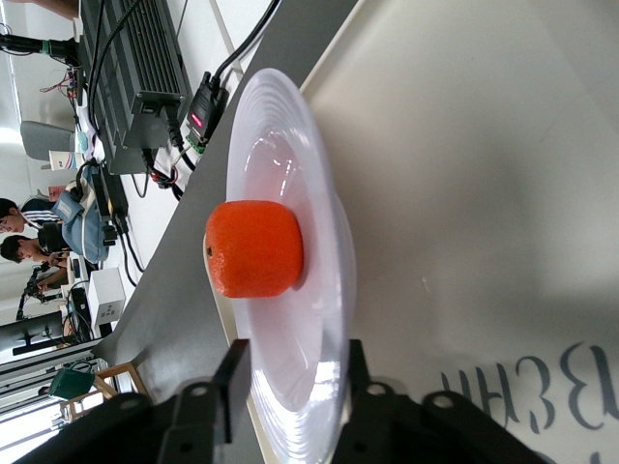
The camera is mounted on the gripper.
| depth of the spot at (534, 297) | 15.2 cm |
| depth of the spot at (281, 438) | 22.3 cm |
| farther object (the spot at (296, 364) | the spot at (151, 270)) | the spot at (151, 270) |
| depth to the spot at (400, 172) | 19.5 cm |
| the spot at (210, 256) camera distance | 21.3 cm |
